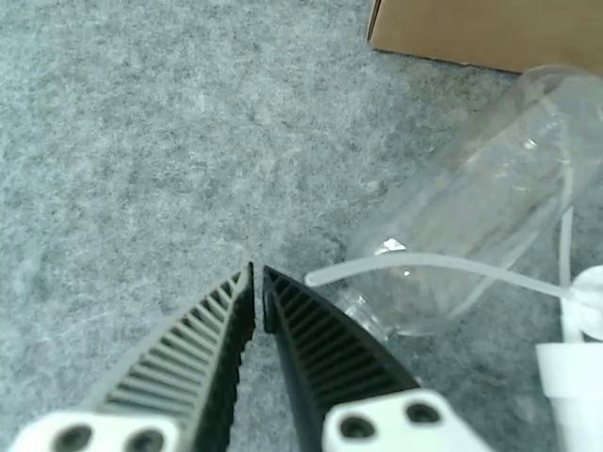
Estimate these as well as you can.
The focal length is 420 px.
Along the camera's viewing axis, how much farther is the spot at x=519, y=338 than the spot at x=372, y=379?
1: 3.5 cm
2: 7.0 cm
2
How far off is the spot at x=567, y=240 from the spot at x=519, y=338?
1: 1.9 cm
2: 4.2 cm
2
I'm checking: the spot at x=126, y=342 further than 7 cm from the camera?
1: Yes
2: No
1
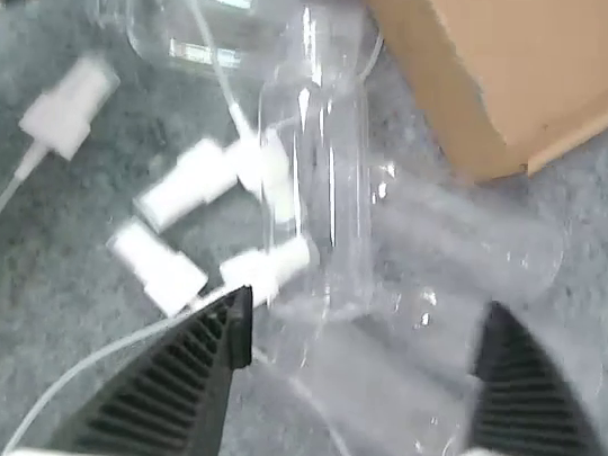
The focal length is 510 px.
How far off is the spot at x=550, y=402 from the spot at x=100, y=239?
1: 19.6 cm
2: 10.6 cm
1
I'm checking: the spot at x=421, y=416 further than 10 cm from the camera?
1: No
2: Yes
2
